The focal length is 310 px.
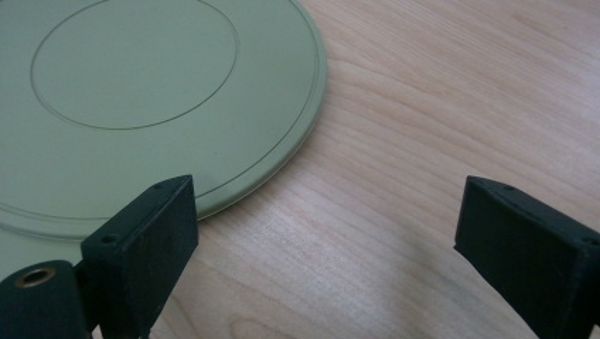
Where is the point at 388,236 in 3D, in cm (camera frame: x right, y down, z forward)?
(3.3, 2.5, 11.5)

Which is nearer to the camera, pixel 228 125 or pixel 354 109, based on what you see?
pixel 228 125

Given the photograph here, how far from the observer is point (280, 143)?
10.2 centimetres

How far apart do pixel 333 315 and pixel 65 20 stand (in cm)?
15.6

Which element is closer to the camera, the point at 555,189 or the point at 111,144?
the point at 111,144

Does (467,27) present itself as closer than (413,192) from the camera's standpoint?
No

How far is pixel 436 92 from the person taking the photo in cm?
15.1

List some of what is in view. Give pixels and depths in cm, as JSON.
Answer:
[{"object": "top plate", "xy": [143, 106], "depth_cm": 10.4}]

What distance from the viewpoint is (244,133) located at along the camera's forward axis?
10.2 cm

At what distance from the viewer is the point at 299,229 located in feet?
0.377

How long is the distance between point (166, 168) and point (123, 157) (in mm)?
14

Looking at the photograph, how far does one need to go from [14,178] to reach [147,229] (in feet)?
0.196

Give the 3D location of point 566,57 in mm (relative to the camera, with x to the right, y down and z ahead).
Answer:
(147, -62, 169)

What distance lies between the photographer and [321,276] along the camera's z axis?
108 mm

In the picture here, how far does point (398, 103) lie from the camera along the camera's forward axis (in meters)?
0.146

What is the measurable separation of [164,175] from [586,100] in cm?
19.8

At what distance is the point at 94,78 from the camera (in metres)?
0.110

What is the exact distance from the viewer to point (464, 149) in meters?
0.136
